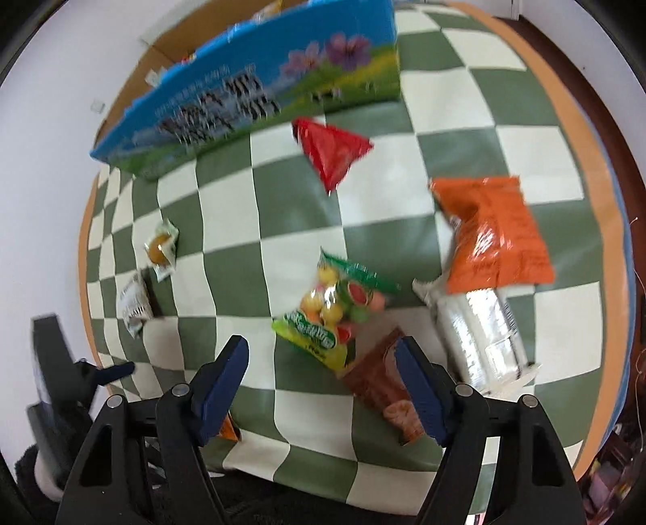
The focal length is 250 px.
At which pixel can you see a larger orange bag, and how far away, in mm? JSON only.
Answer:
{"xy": [496, 234], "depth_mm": 148}

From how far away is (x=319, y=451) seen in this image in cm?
22.0

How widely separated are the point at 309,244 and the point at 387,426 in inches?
7.36

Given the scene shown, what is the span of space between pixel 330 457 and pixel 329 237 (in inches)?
8.99

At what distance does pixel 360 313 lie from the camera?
0.206 metres

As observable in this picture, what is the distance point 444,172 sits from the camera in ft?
0.604

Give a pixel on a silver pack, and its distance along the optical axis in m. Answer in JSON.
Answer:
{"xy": [480, 323], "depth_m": 0.164}

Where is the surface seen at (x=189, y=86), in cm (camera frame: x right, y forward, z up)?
(-11.3, 14.5, 16.2)

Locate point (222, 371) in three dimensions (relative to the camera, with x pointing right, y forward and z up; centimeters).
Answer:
(-3.8, 8.6, -3.7)

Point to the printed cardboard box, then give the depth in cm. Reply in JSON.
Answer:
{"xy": [258, 89], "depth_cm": 17.3}

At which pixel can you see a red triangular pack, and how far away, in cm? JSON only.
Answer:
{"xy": [331, 149], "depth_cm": 19.7}

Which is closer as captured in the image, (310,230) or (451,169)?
(451,169)

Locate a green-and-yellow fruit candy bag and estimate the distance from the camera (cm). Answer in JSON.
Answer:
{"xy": [335, 311], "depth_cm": 20.8}

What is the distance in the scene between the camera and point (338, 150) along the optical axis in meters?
0.199

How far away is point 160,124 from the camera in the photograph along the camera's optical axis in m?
0.183

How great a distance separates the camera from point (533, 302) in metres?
0.151

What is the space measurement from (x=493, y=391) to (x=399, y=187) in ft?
0.642

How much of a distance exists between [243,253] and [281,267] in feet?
0.157

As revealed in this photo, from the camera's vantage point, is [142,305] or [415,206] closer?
[415,206]

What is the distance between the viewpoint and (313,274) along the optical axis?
22.9cm

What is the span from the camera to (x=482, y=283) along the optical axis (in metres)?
0.157

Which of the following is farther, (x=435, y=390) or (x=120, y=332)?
(x=120, y=332)

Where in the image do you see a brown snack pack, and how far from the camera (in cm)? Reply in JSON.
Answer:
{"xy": [383, 387], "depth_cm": 19.5}
